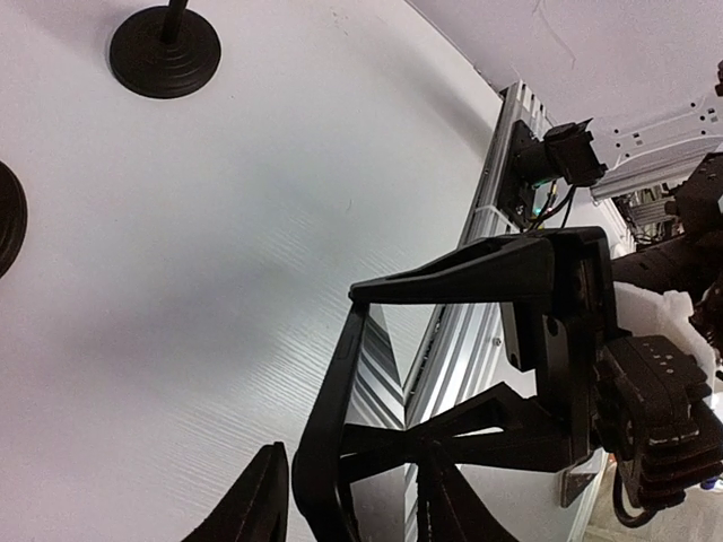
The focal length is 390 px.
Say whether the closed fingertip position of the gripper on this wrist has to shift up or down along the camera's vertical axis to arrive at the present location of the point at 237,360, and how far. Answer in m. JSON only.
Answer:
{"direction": "down", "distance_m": 0.028}

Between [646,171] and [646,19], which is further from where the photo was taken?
[646,171]

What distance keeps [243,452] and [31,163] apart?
308 millimetres

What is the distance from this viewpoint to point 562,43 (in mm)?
498

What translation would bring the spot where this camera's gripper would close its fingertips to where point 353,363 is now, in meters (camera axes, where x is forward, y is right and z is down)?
(0.020, 0.001, -0.023)

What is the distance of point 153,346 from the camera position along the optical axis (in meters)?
0.275

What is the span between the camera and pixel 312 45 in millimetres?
402

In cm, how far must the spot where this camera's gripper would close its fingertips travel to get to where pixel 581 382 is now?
10.1

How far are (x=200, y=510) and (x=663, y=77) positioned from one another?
2.808ft

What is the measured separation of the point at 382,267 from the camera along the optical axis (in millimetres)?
402

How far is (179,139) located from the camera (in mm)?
309

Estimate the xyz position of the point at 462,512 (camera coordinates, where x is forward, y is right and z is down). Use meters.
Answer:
(0.061, 0.021, 0.047)

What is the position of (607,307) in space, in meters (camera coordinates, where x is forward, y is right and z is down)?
(0.127, 0.100, 0.017)

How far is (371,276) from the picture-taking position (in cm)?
39.3

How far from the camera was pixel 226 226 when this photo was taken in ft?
1.060

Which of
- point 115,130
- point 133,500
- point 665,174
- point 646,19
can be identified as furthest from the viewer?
point 665,174

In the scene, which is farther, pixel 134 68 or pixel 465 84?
pixel 465 84

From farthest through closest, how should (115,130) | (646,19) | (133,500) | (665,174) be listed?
1. (665,174)
2. (646,19)
3. (115,130)
4. (133,500)

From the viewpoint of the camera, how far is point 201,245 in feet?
1.012

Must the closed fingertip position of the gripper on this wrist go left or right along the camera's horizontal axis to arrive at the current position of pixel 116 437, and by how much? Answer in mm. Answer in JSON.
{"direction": "left", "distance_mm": 185}

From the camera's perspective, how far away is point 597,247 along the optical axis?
12.7 centimetres

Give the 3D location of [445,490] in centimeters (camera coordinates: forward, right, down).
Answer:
(6.7, 1.9, 4.5)

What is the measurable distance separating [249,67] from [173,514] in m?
0.430

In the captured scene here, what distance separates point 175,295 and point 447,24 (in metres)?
0.599

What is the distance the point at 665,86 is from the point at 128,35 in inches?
30.43

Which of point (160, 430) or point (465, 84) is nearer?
point (160, 430)

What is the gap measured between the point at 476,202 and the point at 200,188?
357 millimetres
